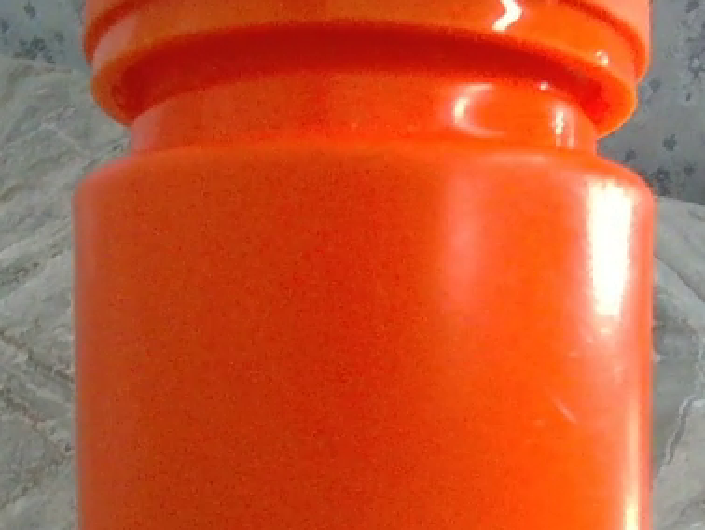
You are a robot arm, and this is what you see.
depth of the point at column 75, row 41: 68.3 centimeters.
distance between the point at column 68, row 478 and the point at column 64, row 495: 0.9 centimeters.
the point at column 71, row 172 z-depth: 49.3 centimeters.
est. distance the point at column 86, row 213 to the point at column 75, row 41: 69.7 centimeters.
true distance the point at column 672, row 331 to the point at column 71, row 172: 40.1 centimeters.
